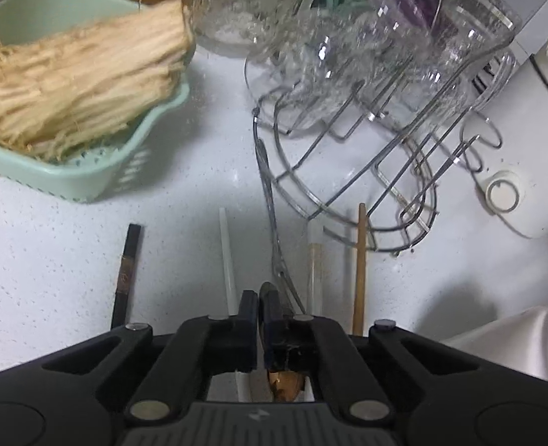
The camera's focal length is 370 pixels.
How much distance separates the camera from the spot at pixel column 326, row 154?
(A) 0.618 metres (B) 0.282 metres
B

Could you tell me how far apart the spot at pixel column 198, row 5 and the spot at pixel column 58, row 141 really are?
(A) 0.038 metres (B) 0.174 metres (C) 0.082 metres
B

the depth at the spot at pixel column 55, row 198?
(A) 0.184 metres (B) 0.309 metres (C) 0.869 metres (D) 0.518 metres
A

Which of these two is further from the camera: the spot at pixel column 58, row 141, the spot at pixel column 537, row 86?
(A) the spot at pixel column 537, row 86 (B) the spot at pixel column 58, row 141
A

